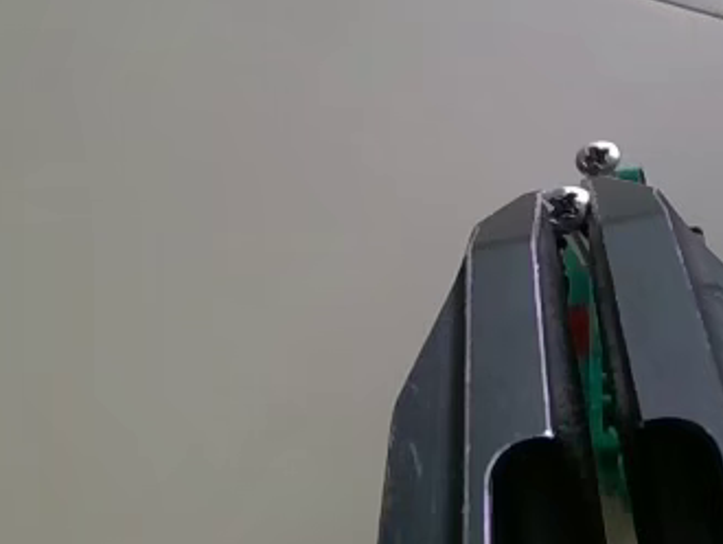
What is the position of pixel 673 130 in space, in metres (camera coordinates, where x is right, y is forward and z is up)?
(0.049, 0.128, 0.022)

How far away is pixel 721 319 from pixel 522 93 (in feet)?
0.273

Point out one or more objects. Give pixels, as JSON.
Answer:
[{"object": "green terminal block", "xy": [597, 369]}]

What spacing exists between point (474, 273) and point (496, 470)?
21 millimetres

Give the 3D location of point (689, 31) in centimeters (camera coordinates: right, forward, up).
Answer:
(5.6, 13.8, 4.1)

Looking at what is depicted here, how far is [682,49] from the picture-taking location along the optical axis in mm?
137

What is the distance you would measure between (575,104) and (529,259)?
6.9 cm

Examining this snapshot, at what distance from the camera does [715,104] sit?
0.423ft

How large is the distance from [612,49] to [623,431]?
95 mm

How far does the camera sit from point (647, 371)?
0.207 ft

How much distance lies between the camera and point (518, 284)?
7.4cm

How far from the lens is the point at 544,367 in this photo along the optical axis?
6.6cm

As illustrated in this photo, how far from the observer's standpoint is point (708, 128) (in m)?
0.127

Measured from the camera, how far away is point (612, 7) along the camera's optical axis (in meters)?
0.146

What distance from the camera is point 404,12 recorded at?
15.9 centimetres
